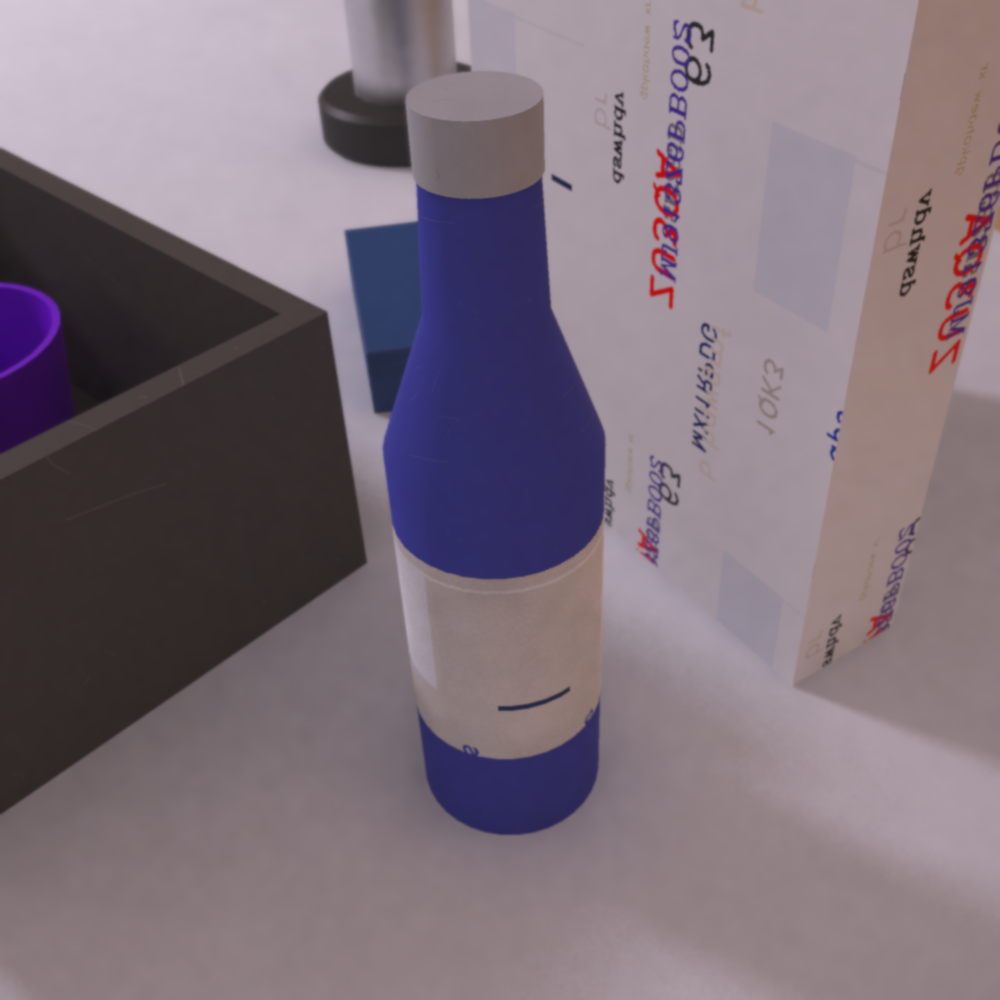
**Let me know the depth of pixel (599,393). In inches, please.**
17.7 in

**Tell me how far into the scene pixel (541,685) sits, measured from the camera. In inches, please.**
12.8 in

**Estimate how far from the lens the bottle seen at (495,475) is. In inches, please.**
10.9 in

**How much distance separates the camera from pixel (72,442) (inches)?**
13.5 in

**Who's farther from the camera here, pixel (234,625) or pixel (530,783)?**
Pixel (234,625)

